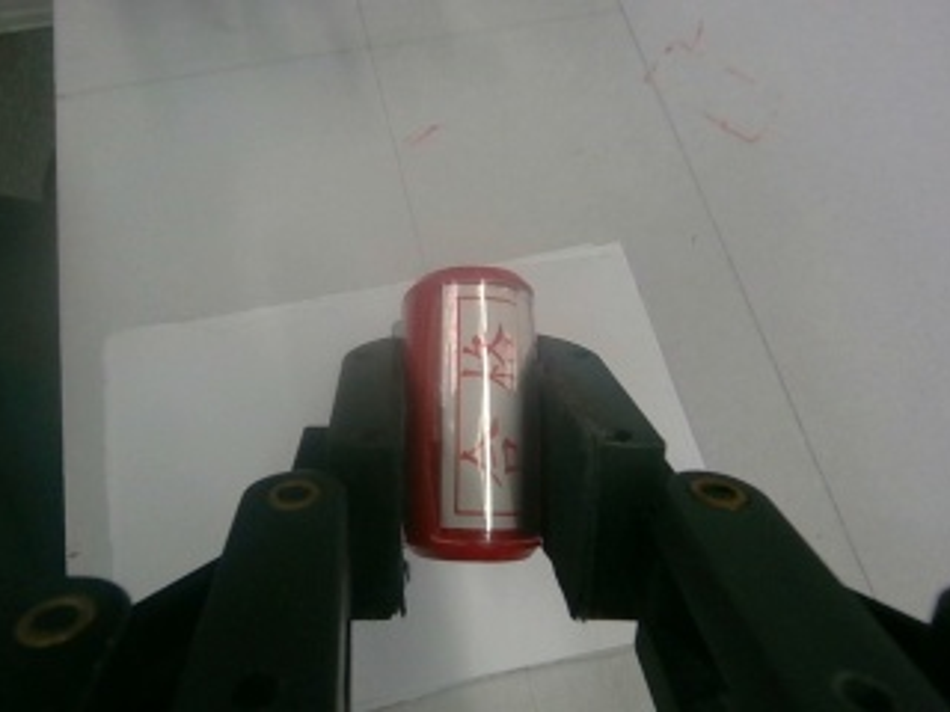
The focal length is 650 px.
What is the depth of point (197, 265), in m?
0.191
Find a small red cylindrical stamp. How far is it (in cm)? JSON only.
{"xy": [470, 413], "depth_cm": 9.4}
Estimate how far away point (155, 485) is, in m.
0.168
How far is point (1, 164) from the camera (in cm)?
88.6
